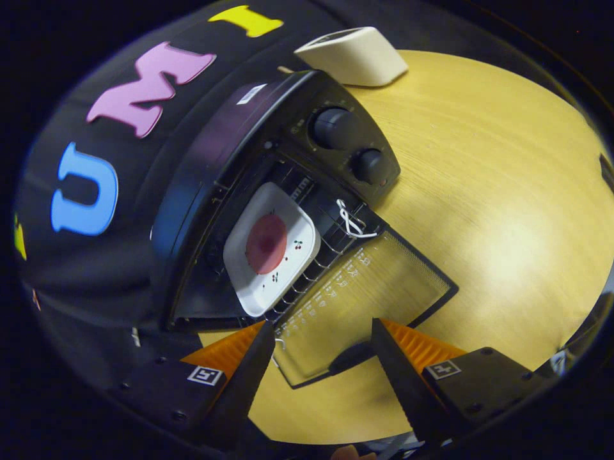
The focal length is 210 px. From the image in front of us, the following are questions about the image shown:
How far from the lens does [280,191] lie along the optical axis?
0.259m

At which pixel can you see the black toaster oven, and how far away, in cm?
(241, 160), 12.6 cm

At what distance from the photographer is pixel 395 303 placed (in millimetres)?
182

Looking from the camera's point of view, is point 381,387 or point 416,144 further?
point 416,144

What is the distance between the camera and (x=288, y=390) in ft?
0.734

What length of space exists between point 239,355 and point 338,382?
0.588 ft

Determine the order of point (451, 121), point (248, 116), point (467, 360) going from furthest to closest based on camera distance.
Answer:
point (451, 121)
point (248, 116)
point (467, 360)

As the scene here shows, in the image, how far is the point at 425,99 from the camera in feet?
0.699

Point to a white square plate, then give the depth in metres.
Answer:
[299,232], 0.227 metres

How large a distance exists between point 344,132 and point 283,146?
0.047m

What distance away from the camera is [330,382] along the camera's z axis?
0.631 ft

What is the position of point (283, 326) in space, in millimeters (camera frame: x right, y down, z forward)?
(-37, 157, 267)

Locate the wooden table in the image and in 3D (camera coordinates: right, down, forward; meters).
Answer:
[483, 191], at (0.171, -0.046, 0.148)

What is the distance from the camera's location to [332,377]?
7.61 inches

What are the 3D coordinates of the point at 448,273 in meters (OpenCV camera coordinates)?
(0.129, 0.045, 0.156)

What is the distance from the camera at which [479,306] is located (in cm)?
12.6

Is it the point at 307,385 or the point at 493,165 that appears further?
the point at 307,385

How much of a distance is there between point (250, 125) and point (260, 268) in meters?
0.193

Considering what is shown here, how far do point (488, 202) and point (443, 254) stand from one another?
7.7 centimetres

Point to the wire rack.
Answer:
(322, 257)

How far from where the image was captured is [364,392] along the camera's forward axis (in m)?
0.161
